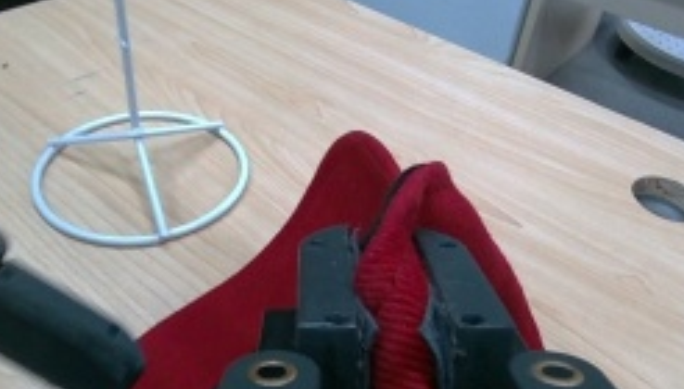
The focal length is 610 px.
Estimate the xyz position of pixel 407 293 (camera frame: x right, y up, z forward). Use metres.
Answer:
(0.010, -0.015, 0.089)

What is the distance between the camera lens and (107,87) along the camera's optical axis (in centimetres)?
47.4

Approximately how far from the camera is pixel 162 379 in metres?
0.251

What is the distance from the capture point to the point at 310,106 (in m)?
0.478

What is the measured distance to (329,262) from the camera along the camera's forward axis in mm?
96

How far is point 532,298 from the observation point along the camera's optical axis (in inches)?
13.48

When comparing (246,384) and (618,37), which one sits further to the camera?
(618,37)

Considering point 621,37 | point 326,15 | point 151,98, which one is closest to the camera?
point 151,98

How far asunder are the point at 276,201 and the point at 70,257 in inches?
5.00

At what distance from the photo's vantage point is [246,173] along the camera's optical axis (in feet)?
1.308

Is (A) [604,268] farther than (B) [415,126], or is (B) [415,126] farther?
(B) [415,126]

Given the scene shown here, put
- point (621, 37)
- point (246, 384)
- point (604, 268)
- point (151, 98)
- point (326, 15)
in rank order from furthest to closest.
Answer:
point (621, 37)
point (326, 15)
point (151, 98)
point (604, 268)
point (246, 384)

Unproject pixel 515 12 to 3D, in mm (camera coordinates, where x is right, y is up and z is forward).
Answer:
(405, 423, 1455)

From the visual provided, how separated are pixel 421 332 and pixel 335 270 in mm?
17

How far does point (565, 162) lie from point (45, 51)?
427 millimetres

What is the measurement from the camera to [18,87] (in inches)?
18.24

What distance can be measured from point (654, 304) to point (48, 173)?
0.380 m

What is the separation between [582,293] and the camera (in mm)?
349

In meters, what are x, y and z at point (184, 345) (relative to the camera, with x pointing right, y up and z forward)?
(-0.070, -0.067, 0.263)

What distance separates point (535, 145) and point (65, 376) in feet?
1.289

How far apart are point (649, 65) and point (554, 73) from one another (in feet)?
1.068

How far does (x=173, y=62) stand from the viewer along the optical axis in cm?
51.2

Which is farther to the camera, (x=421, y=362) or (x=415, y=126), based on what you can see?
(x=415, y=126)
